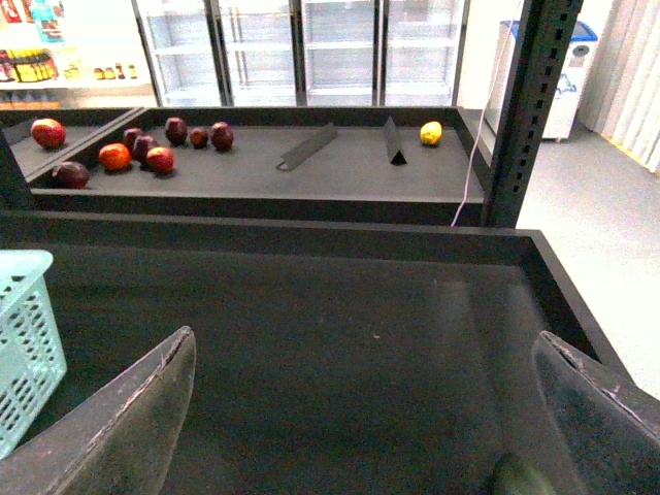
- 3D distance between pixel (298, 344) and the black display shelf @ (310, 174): 0.635 meters
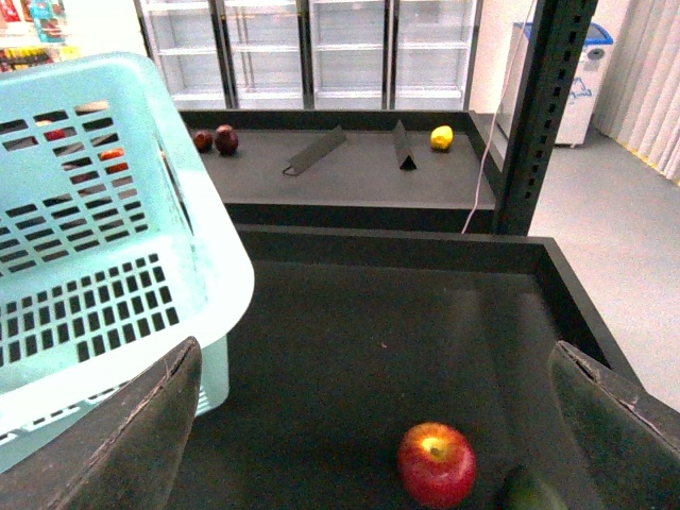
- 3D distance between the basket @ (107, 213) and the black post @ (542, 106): 0.620 meters
